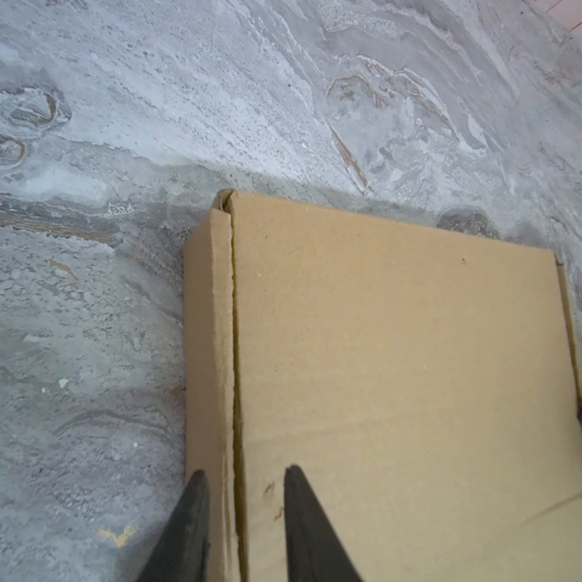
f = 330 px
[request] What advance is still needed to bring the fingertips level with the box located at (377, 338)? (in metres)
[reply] 0.073 m
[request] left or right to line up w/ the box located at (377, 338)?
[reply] right
